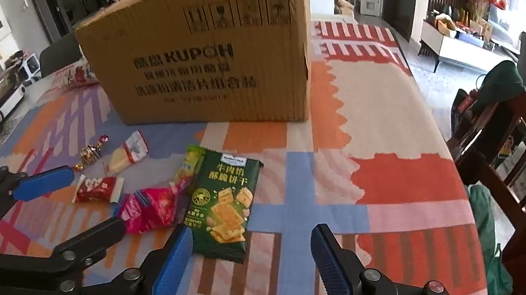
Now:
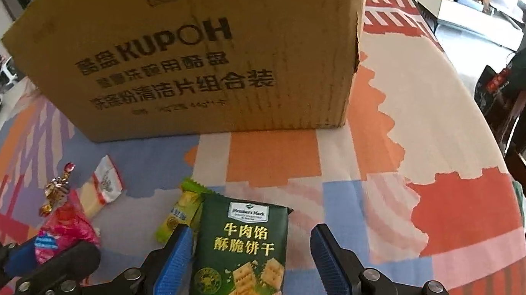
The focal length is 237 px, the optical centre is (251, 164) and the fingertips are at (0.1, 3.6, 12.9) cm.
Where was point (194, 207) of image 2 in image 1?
[196, 160]
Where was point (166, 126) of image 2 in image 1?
[185, 114]
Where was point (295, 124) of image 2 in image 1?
[272, 116]
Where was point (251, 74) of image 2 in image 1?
[244, 79]
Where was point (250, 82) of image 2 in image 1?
[243, 84]
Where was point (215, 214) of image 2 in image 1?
[211, 160]
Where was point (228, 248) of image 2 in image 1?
[217, 178]
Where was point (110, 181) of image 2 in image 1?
[139, 147]
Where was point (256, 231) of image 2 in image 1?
[237, 170]
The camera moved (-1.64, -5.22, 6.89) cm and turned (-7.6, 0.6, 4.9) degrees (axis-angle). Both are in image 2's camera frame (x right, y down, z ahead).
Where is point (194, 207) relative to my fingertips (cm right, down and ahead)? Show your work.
Match in image 1: (196, 160)
Lens distortion: small
Without the rotation = (196, 160) rotated by (7.6, -0.6, -4.9) degrees = (191, 133)
Shift in y = 133 - 207 = -74 px
Pixels from centre = 133 - 164 = -31 px
Depth = (focal length * move down - pixels from centre * move ahead) / shift = (237 * (-5.22) - (-31) * 6.89) / (-74) = (-1237.14 - (-213.59)) / (-74) = -1023.55 / (-74) = 13.8 cm
Right of the camera ~ -3.5 cm
Down from the camera ~ 2.7 cm
From the fingertips = (right, down, depth) - fingertips = (-3.5, 2.7, 13.8) - (0.1, 3.6, 12.9) = (-3.6, -0.9, 0.9) cm
If I closed now, would that point be between the fingertips? maybe
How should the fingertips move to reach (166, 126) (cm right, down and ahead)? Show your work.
Match in image 1: (185, 114)
Lens distortion: small
Without the rotation = (185, 114) rotated by (7.6, -0.6, -4.9) degrees = (174, 86)
Shift in y = 86 - 126 = -40 px
Pixels from centre = 86 - 164 = -78 px
Depth = (focal length * move down - pixels from centre * move ahead) / shift = (237 * (-5.22) - (-78) * 6.89) / (-40) = (-1237.14 - (-537.42)) / (-40) = -699.72 / (-40) = 17.5 cm
Right of the camera ~ -6.7 cm
Down from the camera ~ -2.9 cm
From the fingertips = (right, down, depth) - fingertips = (-6.7, -2.9, 17.5) - (0.1, 3.6, 12.9) = (-6.8, -6.5, 4.6) cm
If I closed now, would that point be between the fingertips? no
